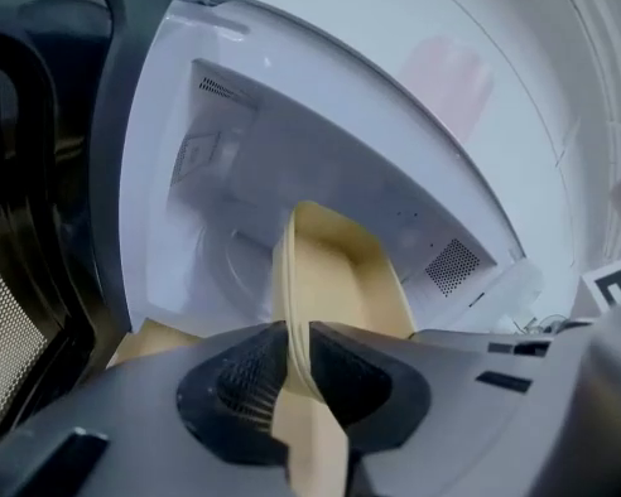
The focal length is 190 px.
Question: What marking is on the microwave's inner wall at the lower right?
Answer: A patch of small dark holes

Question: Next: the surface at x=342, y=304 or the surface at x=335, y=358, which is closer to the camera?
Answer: The surface at x=335, y=358.

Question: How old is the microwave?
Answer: I can't tell its age from the photo.

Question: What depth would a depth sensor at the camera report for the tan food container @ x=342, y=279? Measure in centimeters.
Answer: Roughly 19.6cm.

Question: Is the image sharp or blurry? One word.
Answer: Blurry

